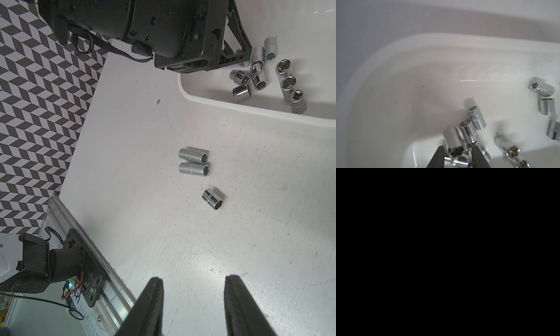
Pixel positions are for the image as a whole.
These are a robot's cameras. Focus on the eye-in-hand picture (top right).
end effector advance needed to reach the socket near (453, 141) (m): 0.011
